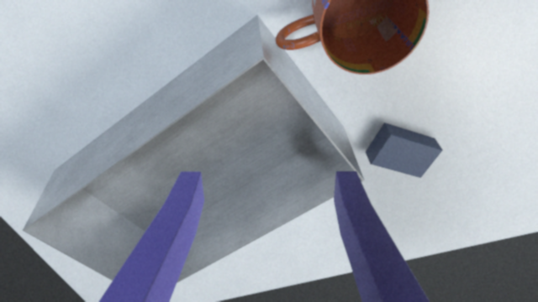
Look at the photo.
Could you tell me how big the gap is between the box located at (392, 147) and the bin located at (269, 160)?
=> 47 mm
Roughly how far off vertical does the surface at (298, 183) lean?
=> 0°
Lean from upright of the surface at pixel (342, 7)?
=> 90°
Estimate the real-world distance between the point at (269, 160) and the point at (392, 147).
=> 162 mm
